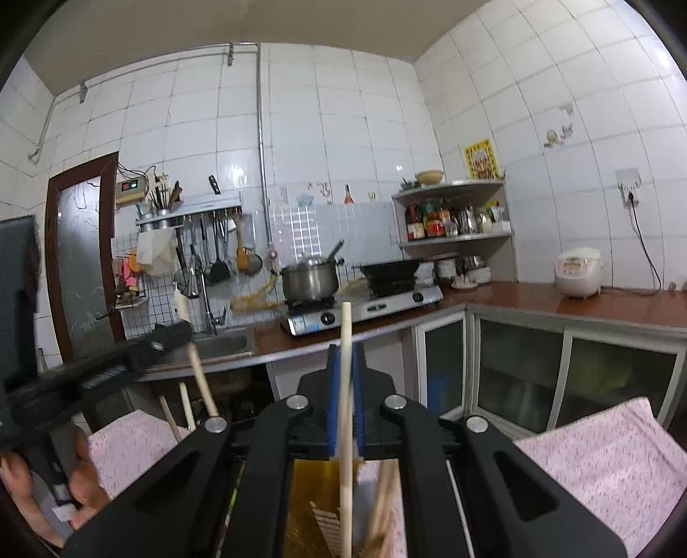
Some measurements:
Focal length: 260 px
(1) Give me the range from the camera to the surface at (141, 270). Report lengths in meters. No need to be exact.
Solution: 1.11 m
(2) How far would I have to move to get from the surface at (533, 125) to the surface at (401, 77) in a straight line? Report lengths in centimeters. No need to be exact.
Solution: 123 cm
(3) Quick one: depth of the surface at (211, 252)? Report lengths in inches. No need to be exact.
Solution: 48 in
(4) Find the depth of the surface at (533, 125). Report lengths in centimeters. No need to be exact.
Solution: 103 cm
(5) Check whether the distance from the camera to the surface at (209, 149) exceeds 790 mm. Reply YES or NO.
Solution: YES
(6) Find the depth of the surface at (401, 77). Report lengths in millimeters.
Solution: 1715 mm
